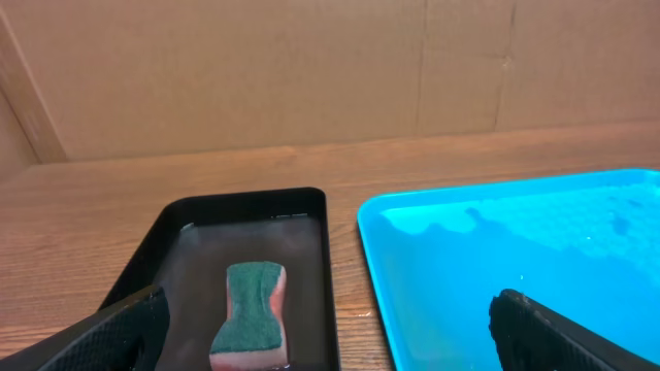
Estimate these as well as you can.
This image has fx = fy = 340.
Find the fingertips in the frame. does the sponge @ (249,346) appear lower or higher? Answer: lower
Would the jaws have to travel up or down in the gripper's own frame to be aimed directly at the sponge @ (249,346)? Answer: down
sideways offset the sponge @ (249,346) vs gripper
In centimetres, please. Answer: 5.9 cm to the left
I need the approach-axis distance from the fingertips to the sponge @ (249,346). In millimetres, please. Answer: 95 mm
